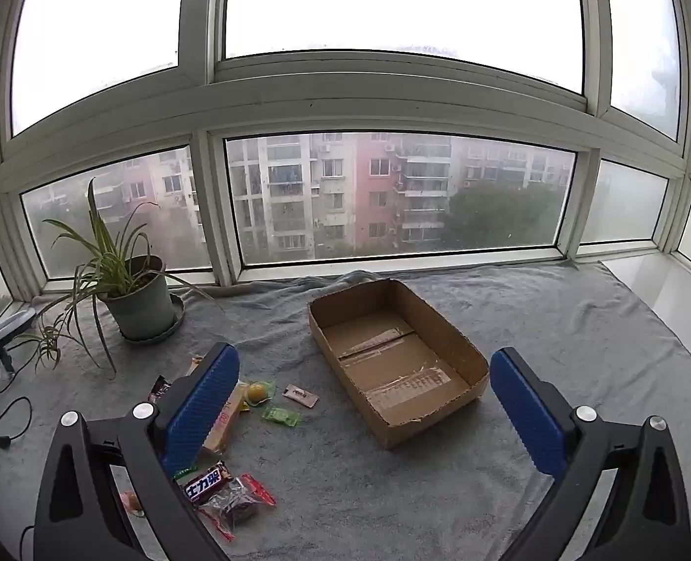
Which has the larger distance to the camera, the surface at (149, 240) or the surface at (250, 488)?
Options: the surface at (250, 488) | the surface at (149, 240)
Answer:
the surface at (149, 240)
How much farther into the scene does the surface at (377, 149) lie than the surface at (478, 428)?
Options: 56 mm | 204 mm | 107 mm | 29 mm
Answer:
204 mm
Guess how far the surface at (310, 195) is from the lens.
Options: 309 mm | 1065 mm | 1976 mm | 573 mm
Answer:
573 mm
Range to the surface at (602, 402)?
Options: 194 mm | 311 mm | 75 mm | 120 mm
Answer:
311 mm
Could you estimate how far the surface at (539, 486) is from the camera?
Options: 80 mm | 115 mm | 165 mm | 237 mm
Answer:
237 mm
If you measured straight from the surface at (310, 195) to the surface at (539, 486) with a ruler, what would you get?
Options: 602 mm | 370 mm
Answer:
602 mm
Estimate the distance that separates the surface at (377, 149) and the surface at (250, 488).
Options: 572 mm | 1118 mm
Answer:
572 mm
